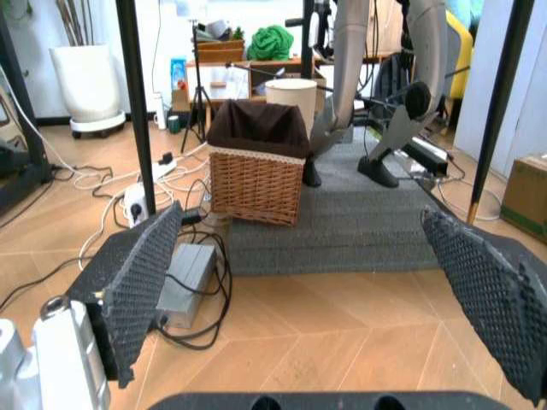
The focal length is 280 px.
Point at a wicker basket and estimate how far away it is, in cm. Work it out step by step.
Position in the image: (256, 173)
Opposite edges: (210, 181), (300, 192)
Size in pixels = √((300 - 210)² + (192 - 181)²) = 91 px
Real size ≈ 29.2 cm
Depth = focal length × real size / size in pixels = 280 × 29.2 / 91 = 89.8 cm
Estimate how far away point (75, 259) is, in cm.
101.9
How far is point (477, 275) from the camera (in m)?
0.092
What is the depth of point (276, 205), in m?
0.910
